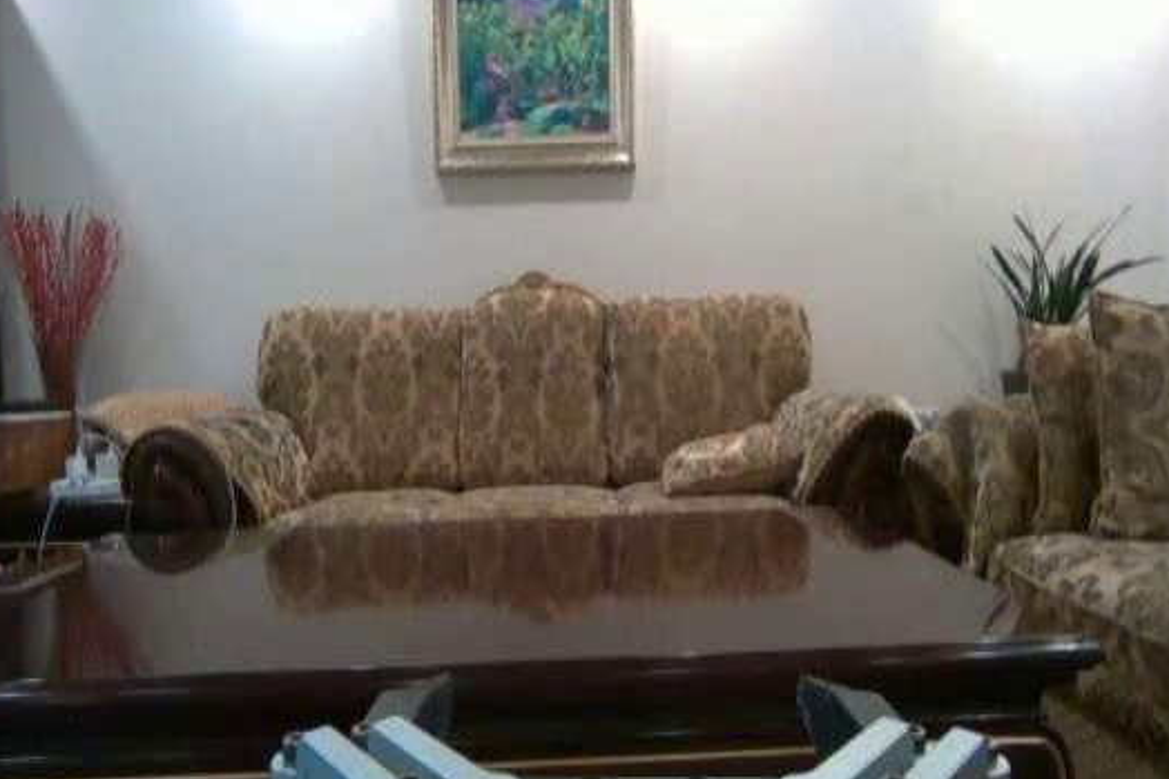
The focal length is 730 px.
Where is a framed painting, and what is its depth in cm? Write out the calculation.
Position in the image: (529, 16)
Edge pixels: (433, 58), (629, 55)
Size in pixels = √((629 − 433)² + (58 − 55)²) = 196 px
Actual size ≈ 76.3 cm
Distance = focal length × actual size ÷ size in pixels = 730 × 76.3 ÷ 196 = 284.2 cm
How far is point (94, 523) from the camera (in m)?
2.13
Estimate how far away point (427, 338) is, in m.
2.63
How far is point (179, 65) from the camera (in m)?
2.83
